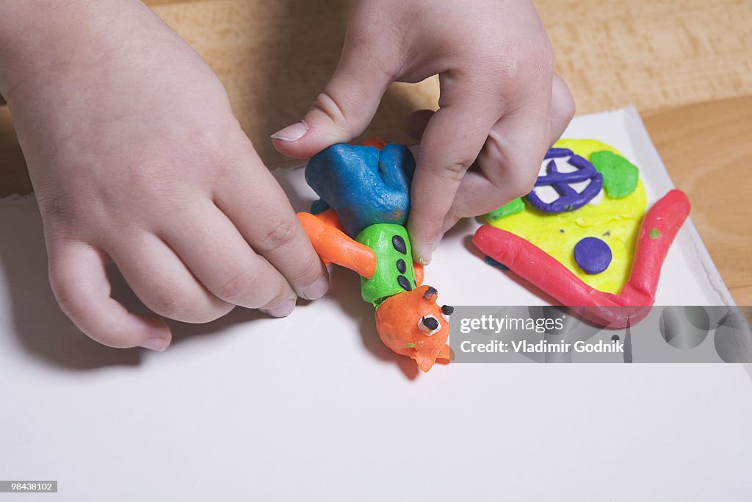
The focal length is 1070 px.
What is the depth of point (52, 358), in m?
0.345
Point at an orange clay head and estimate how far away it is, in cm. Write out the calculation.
Position in the image: (415, 325)
Endpoints: (392, 295), (446, 359)
Apparent size = sqrt((446 - 392)**2 + (359 - 295)**2) = 84 px
Real size ~ 2.6 cm
Distance from the camera = focal length * real size / apparent size = 1070 * 2.6 / 84 = 33.1 cm
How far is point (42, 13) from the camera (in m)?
0.321
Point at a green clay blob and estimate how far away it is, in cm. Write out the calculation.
Position in the image: (387, 262)
Endpoints: (377, 306), (388, 223)
Apparent size = sqrt((388 - 377)**2 + (306 - 223)**2) = 84 px
Real size ~ 2.7 cm
Distance from the camera = focal length * real size / apparent size = 1070 * 2.7 / 84 = 34.4 cm
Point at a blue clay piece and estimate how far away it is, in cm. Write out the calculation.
Position in the image: (363, 184)
Endpoints: (305, 173), (409, 192)
Apparent size = sqrt((409 - 305)**2 + (192 - 173)**2) = 106 px
Real size ~ 3.4 cm
Distance from the camera = focal length * real size / apparent size = 1070 * 3.4 / 106 = 34.3 cm
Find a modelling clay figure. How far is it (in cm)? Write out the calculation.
Position in the image: (377, 242)
Endpoints: (336, 145), (429, 368)
Apparent size = sqrt((429 - 336)**2 + (368 - 145)**2) = 242 px
Real size ~ 7.7 cm
Distance from the camera = focal length * real size / apparent size = 1070 * 7.7 / 242 = 34.0 cm
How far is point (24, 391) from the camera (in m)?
0.339
